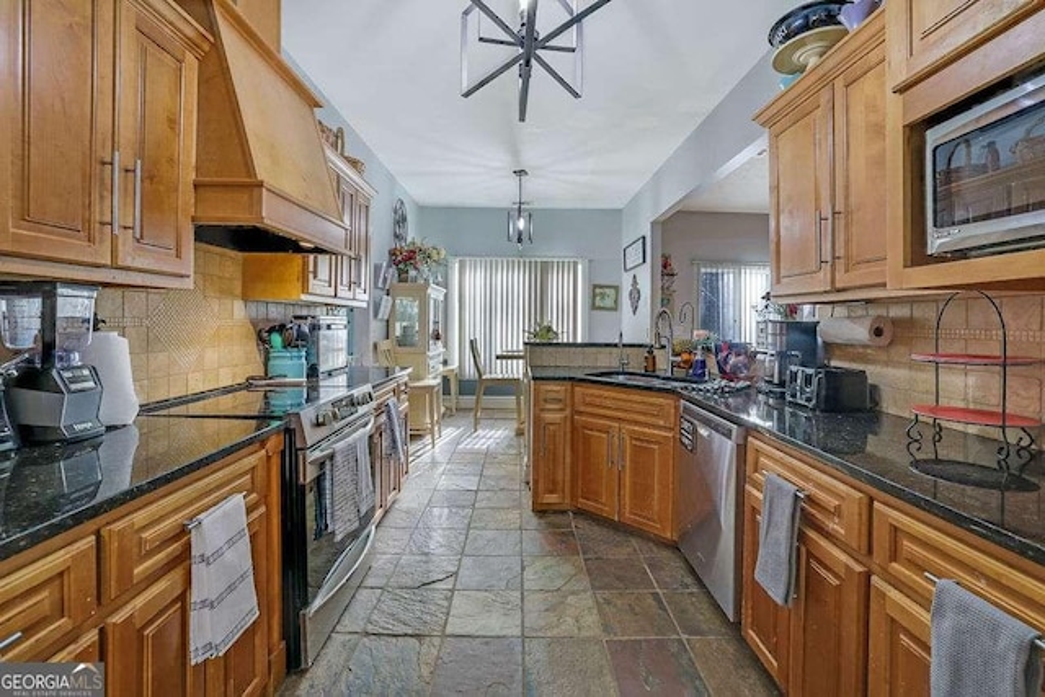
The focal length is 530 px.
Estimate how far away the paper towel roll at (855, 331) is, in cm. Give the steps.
Edge pixels: (817, 331), (893, 331)
Real size ≈ 30.1 cm
Size in the image = 893 - 817 = 76 px
Depth = focal length · real size / size in the image = 530 · 30.1 / 76 = 209.9 cm
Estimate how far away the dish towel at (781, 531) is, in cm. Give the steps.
Edge pixels: (784, 478), (773, 601)
Real size ≈ 37.1 cm
Size in the image = √((784 - 773)² + (601 - 478)²) = 123 px
Depth = focal length · real size / size in the image = 530 · 37.1 / 123 = 159.9 cm
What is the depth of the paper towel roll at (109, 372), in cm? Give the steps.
Edge pixels: (101, 330), (118, 427)
Real size ≈ 31.0 cm
Size in the image = √((118 - 101)² + (427 - 330)²) = 98 px
Depth = focal length · real size / size in the image = 530 · 31.0 / 98 = 167.7 cm
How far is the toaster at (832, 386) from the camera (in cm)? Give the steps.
Edge pixels: (785, 390), (870, 390)
Real size ≈ 33.6 cm
Size in the image = 870 - 785 = 85 px
Depth = focal length · real size / size in the image = 530 · 33.6 / 85 = 209.5 cm
